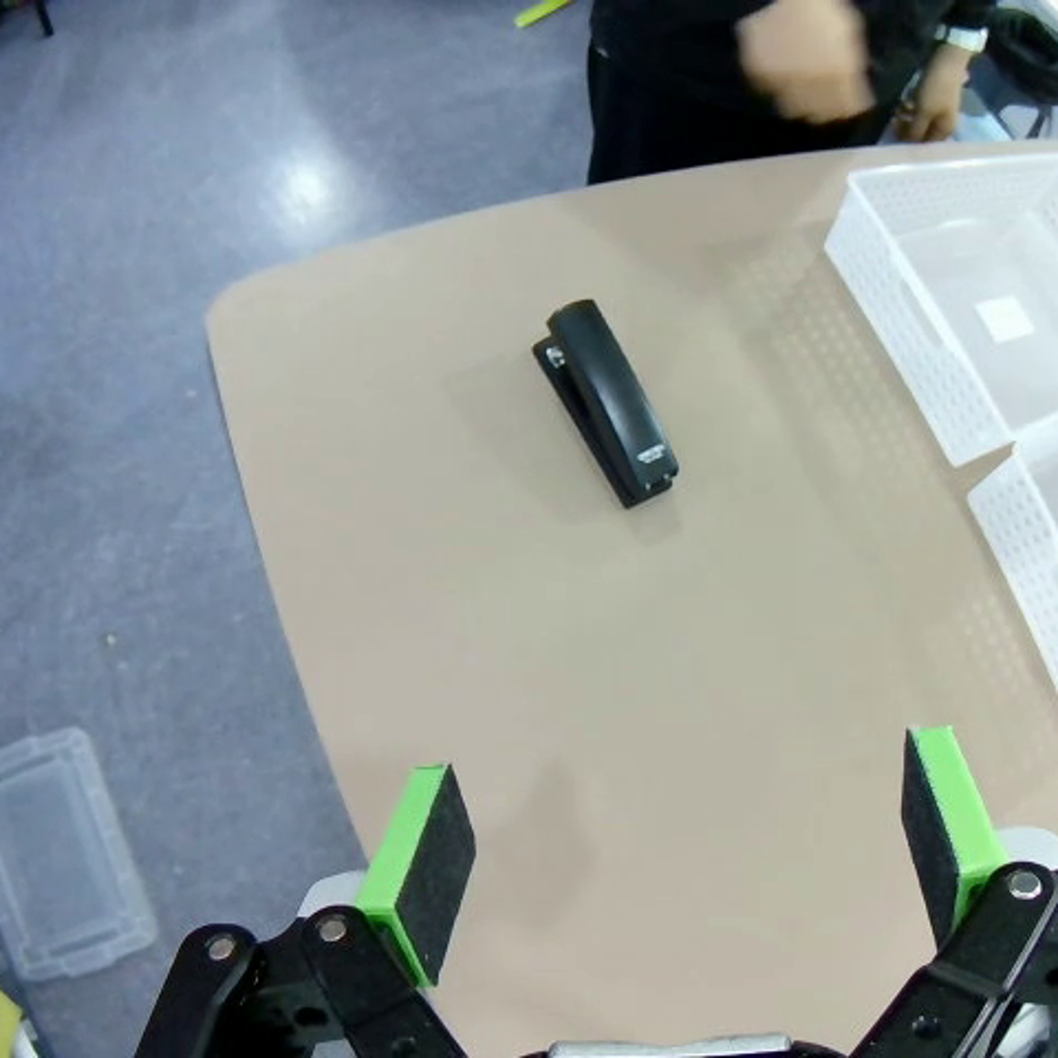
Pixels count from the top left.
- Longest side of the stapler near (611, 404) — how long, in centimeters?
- 11.9 cm
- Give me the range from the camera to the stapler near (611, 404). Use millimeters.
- 435 mm
